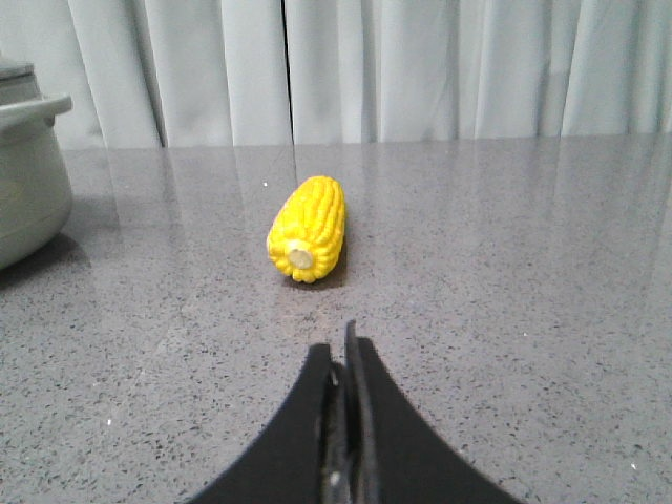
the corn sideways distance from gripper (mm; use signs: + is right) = -23
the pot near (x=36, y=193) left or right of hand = left
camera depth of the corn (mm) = 340
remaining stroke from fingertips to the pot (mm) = 276
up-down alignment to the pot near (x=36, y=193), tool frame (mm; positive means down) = 33
